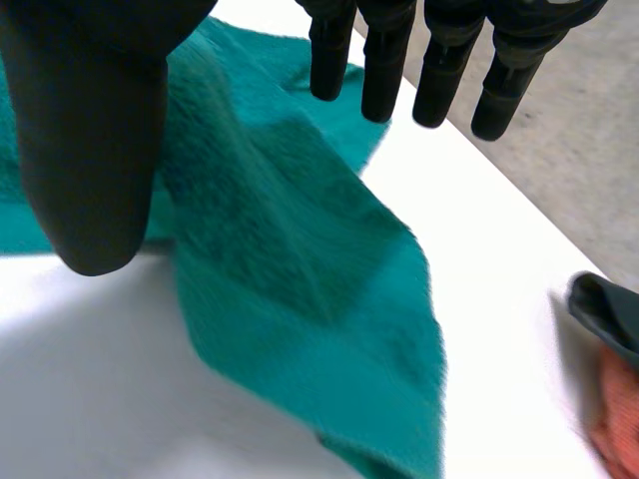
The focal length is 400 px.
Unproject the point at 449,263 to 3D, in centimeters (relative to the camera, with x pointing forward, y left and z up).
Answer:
(29.2, -9.9, -2.1)

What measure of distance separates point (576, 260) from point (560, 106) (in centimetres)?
20.8

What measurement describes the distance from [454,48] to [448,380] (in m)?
0.163

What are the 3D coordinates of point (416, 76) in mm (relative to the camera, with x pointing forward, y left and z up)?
(618, -159, 253)

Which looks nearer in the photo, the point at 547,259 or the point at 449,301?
the point at 449,301

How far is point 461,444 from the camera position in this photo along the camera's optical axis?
7.24 inches

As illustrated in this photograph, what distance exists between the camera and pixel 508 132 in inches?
22.38

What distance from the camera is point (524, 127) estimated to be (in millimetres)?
556

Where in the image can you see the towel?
[300,289]

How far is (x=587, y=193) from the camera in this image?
53.5cm

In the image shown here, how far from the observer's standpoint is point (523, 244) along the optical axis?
1.375 feet

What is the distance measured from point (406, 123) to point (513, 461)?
365 mm

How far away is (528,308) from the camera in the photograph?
0.320 metres

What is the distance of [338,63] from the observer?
0.481 ft

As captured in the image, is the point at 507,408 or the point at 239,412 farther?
the point at 507,408

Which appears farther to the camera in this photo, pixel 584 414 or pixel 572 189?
pixel 572 189

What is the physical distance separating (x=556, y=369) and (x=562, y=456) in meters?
0.075

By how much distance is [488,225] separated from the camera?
0.394 metres
